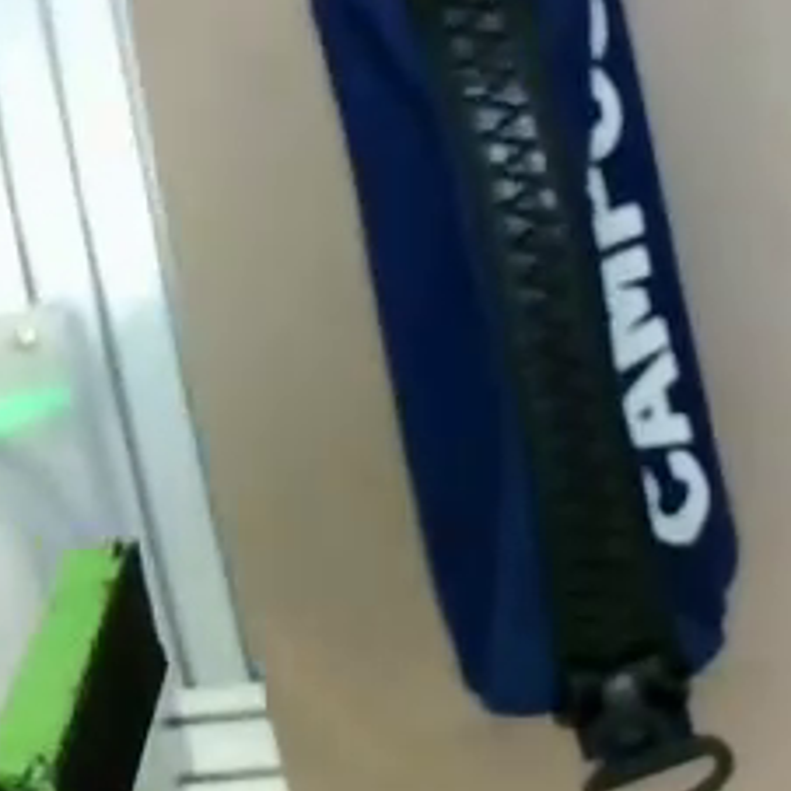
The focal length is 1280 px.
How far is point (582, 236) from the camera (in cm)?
27.6
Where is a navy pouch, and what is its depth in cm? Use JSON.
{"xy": [579, 530], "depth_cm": 27.9}
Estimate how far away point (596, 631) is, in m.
0.281
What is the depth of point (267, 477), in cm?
37.0
